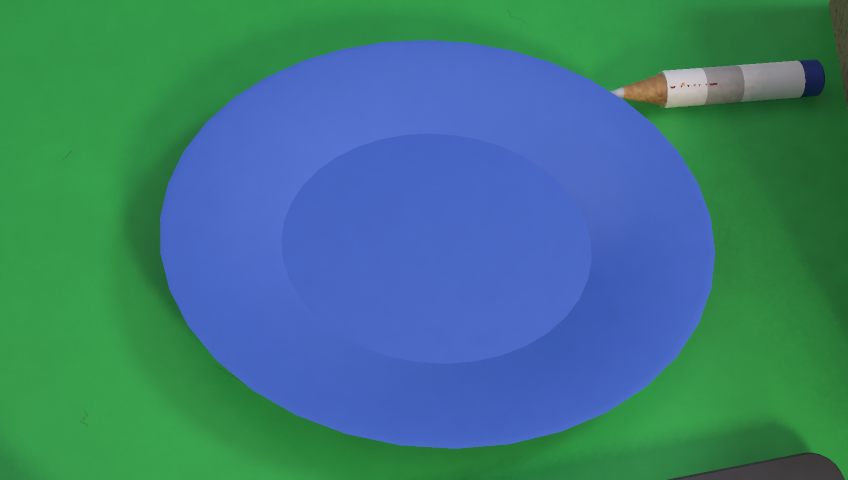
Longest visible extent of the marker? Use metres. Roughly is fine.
approximately 0.09 meters
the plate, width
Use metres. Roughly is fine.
approximately 0.21 meters
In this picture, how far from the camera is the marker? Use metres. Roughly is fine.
approximately 0.61 meters
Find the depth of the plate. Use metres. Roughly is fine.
approximately 0.55 meters
